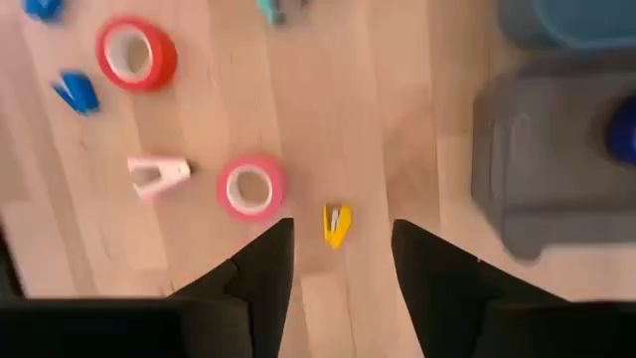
Camera's-eye view: which sideways move, left or right, would risk hitting the pink tape seen at <250, 187>?
A. left B. right
Answer: A.
Moving the grey bin seen at <556, 160> the greatest distance sideways to touch a side border, which border, left or right, would it touch?
A. left B. right
Answer: A.
If arms enter from the left and right edges of the photo and the nearer arm always does the grasp, should the left arm take the grey bin seen at <556, 160>?
A. yes B. no
Answer: B.
In the unaltered camera image, is the pink tape seen at <250, 187> to the right or left of the gripper?
A. left B. right
Answer: A.
